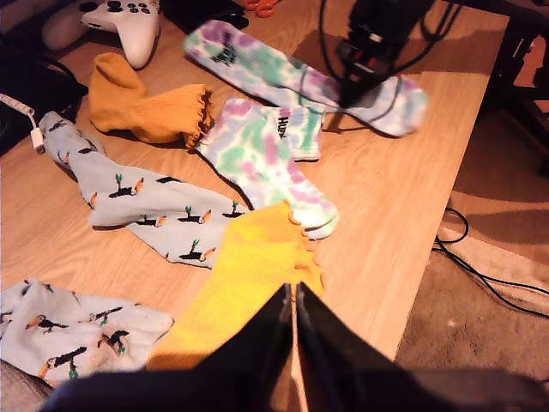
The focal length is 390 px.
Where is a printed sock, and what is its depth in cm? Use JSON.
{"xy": [180, 218], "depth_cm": 35.4}
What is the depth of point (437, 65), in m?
0.524
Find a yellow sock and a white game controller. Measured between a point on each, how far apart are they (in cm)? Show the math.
Yellow sock: pixel (117, 81), depth ≈ 46.8 cm
White game controller: pixel (130, 19), depth ≈ 50.2 cm
Offset across the image ≈ 9.2 cm
Depth offset = 50.2 − 46.8 = 3.4 cm
Straight-line distance = √(offset across the image² + depth offset²) = √(9.2² + 3.4²) = 9.8 cm
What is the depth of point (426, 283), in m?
1.149
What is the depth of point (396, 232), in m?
0.367
